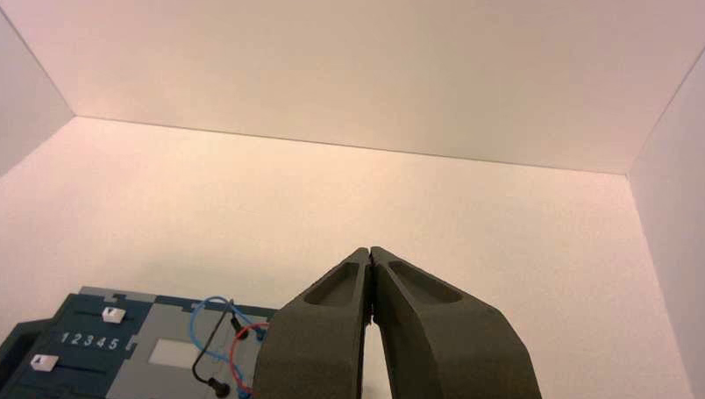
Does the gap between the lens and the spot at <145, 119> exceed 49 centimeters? yes
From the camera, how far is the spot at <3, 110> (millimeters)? approximately 694 millimeters
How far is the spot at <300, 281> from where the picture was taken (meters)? approximately 0.526 meters
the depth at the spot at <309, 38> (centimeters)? approximately 57.3 centimeters
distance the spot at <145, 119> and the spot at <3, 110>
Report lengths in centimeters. approximately 24.0 centimeters
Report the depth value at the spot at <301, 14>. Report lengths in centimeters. approximately 55.0 centimeters
